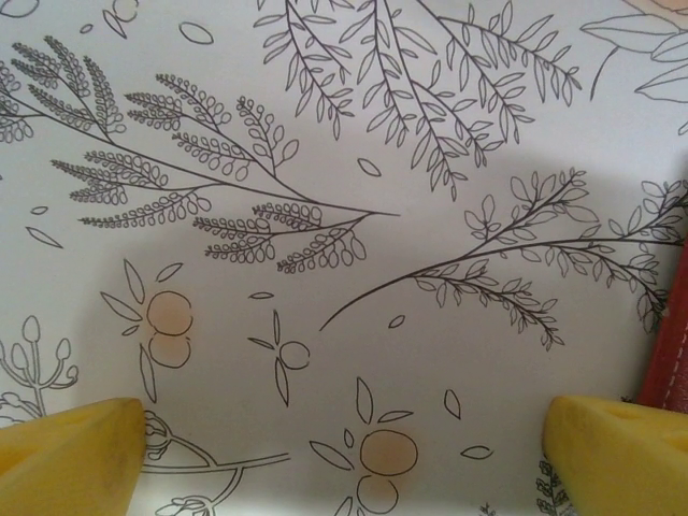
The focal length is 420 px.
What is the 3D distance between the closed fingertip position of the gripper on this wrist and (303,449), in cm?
1.5

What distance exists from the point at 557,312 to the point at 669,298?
2.4 centimetres

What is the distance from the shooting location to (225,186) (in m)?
0.091

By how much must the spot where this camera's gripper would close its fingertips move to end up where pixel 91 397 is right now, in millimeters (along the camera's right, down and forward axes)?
(-61, -3, 2)

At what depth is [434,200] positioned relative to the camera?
0.090 metres

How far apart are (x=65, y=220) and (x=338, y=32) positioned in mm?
73

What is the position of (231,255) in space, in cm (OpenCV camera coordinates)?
(-2.6, -0.1, 9.2)

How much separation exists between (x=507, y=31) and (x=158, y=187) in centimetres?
8.2

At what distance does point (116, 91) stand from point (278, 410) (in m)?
0.079

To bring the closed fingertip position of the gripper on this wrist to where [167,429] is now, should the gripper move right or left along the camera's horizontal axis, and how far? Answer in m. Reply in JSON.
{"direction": "left", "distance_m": 0.043}

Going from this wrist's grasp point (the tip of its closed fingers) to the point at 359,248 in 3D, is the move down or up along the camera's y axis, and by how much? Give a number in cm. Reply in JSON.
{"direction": "up", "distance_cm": 3.6}

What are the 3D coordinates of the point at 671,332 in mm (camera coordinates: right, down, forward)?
(68, 16, 87)

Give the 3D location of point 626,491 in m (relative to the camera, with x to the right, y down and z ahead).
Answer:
(0.050, 0.041, 0.074)

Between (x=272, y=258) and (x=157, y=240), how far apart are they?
2.6 centimetres

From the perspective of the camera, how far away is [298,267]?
3.61 inches

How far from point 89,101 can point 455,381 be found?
102 mm

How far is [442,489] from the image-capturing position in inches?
3.67

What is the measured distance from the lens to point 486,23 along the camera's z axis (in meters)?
0.088

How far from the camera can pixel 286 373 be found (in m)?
0.093

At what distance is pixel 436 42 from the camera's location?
0.289 ft

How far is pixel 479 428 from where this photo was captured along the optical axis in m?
0.092

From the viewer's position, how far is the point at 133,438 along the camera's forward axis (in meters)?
0.088
